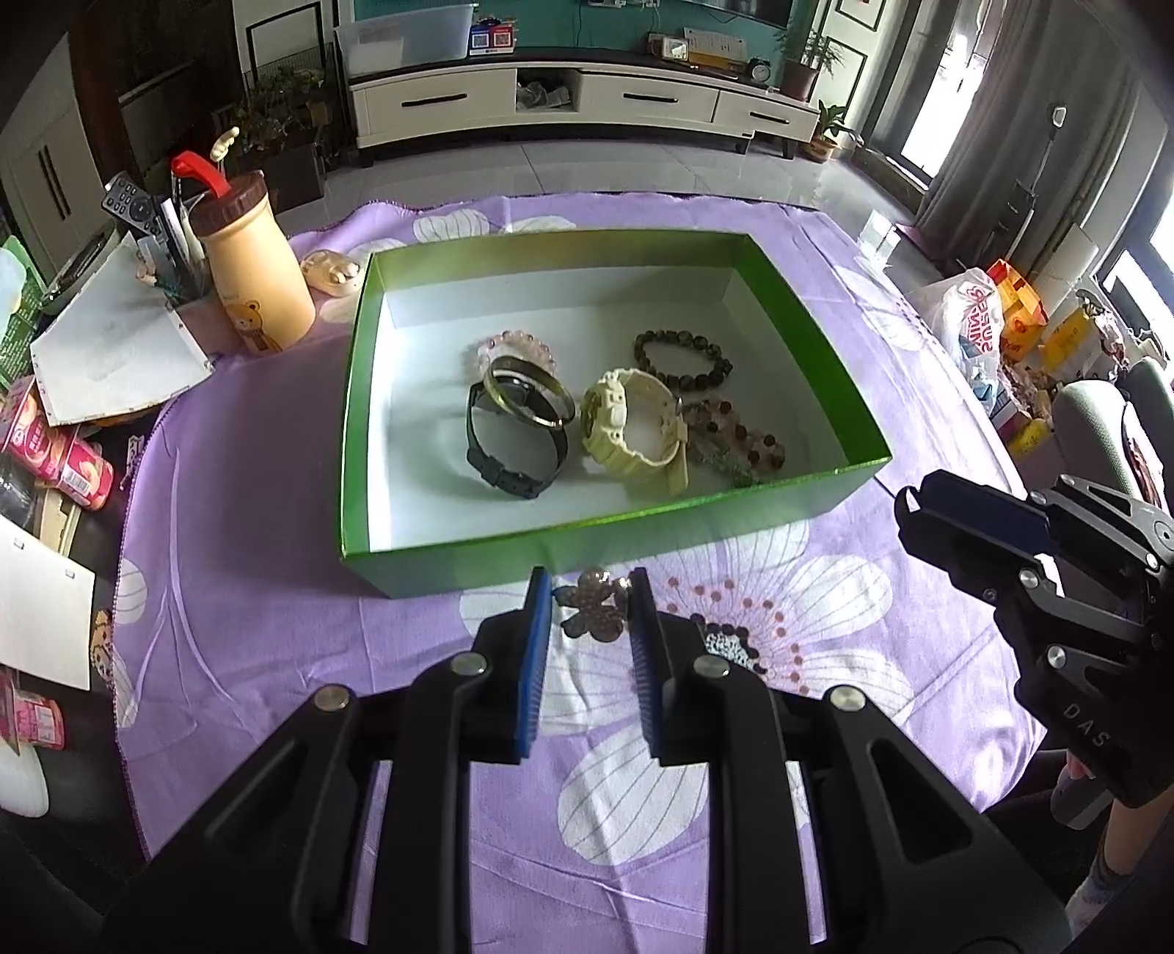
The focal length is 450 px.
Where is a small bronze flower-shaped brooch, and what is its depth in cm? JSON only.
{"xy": [596, 617], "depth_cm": 12.3}
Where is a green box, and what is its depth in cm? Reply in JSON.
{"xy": [422, 525], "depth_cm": 24.1}
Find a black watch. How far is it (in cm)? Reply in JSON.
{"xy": [519, 485], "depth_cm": 24.4}
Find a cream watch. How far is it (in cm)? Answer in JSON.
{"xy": [658, 402], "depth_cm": 28.7}
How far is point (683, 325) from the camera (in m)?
0.340
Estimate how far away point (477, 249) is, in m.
0.270
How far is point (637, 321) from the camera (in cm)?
33.6
